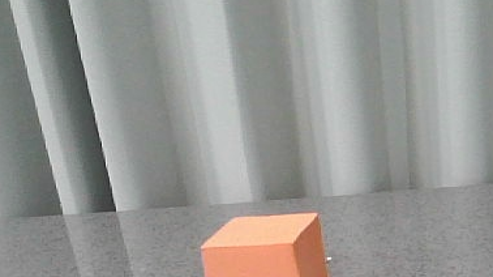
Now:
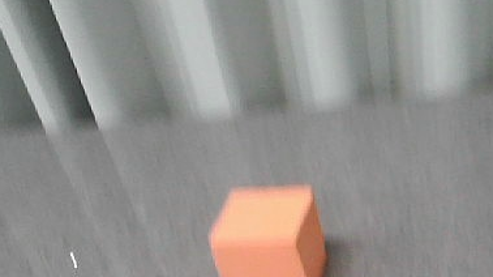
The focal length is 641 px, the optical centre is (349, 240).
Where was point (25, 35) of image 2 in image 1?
[57, 121]
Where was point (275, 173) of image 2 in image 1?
hidden
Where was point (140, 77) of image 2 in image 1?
[162, 167]
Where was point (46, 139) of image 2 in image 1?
[60, 217]
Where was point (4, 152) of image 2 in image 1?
[16, 230]
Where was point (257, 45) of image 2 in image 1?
[278, 137]
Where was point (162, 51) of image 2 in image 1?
[186, 142]
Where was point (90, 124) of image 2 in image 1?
[107, 215]
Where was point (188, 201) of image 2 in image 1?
[190, 261]
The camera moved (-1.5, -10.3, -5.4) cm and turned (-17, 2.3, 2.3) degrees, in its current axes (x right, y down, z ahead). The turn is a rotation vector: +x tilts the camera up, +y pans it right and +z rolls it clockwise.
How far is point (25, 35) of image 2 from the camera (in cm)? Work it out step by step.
Same point in image 1: (57, 121)
Lens distortion: small
Without the rotation = (57, 121) rotated by (17, -2.3, -2.3) degrees = (-18, -84)
Parallax in y = -84 − 35 = -119 px
Pixels from centre = -84 − 240 = -324 px
Depth = (focal length × move down − pixels from centre × move ahead) ÷ parallax = (641 × (-10.3) − (-324) × (-5.4)) ÷ (-119) = (-6602.3 − 1749.6) ÷ (-119) = -8351.9 ÷ (-119) = 70.2 cm
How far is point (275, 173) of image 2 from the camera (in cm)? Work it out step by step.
Same point in image 1: hidden, so can't triangulate
Depth by eye ≈ 60.3 cm
